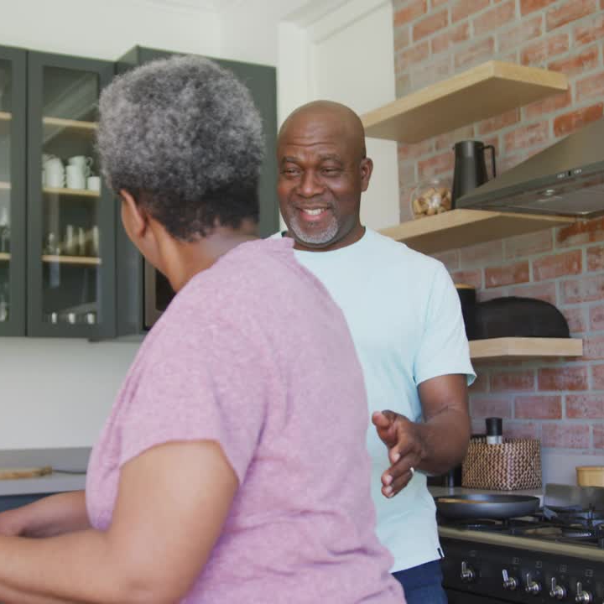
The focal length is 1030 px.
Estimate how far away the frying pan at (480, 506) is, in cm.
244.9
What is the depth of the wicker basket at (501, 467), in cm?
282.8
